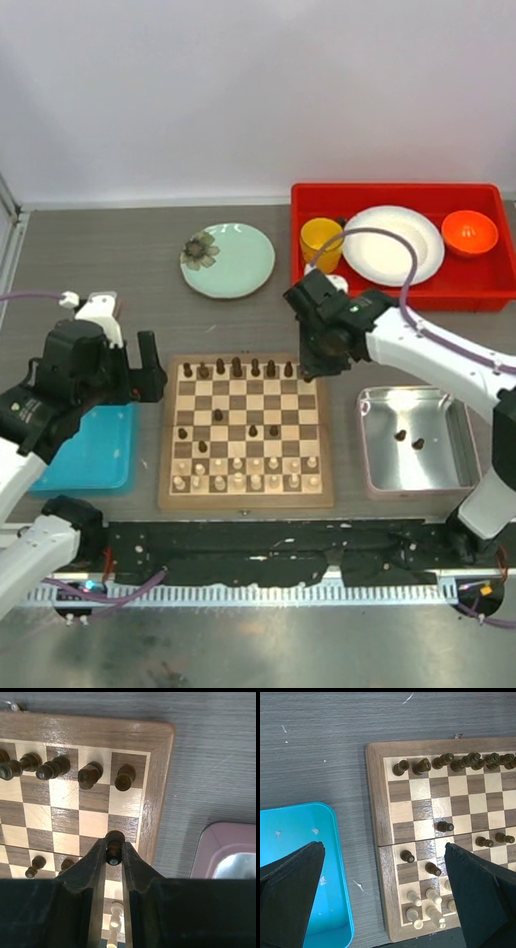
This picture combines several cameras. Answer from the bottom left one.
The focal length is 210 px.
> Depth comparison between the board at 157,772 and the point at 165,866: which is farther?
point at 165,866
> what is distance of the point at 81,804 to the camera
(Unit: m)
0.207
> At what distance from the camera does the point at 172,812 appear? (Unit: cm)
22.9
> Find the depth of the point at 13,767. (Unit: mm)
157
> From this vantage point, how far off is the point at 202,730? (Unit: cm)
19.1
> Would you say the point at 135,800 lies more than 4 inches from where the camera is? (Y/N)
Y
